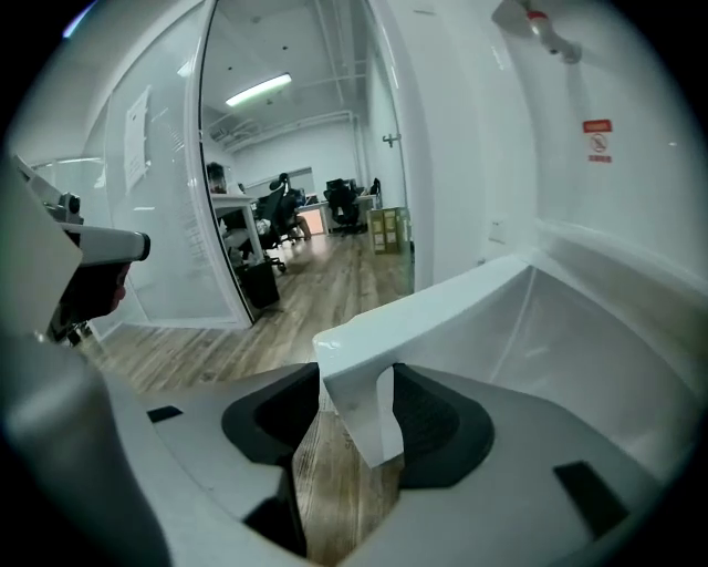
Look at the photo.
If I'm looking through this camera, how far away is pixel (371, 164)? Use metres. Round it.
3.3
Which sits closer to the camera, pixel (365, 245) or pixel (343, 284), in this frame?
pixel (343, 284)
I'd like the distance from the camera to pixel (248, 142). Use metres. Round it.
3.0
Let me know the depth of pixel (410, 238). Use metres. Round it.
0.7
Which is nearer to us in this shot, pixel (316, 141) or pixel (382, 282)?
pixel (382, 282)
